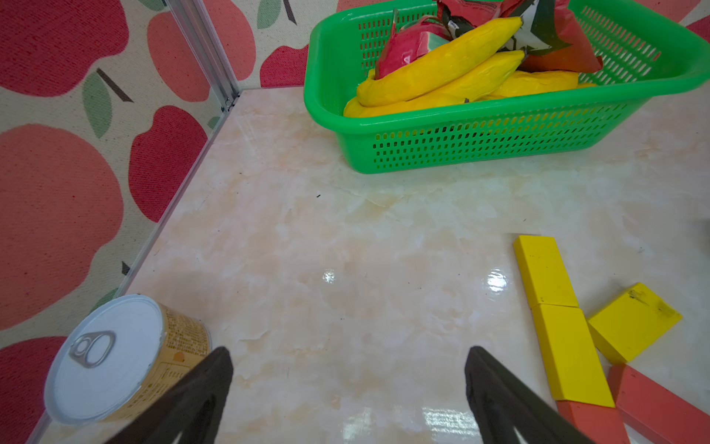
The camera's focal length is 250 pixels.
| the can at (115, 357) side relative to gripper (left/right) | left |
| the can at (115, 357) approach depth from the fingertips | 1.8 inches |
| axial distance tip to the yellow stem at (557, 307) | 3.3 inches |
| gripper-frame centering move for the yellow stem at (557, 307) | right: 6.5 inches, down: 2.4 inches |
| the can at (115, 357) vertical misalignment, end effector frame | down: 2.5 inches |
